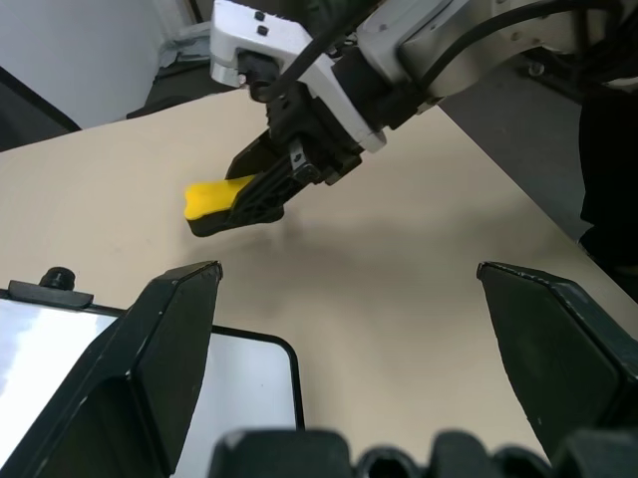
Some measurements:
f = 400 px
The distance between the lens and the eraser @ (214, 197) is 10.3 in.
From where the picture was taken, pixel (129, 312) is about 2.7 in away.
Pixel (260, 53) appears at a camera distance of 8.3 in.
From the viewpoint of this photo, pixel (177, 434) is 2.8 in away.
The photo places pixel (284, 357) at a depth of 8.2 in.
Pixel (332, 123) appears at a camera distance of 8.4 in.
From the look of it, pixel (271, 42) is 8.2 in from the camera.
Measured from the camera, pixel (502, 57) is 7.5 in away.
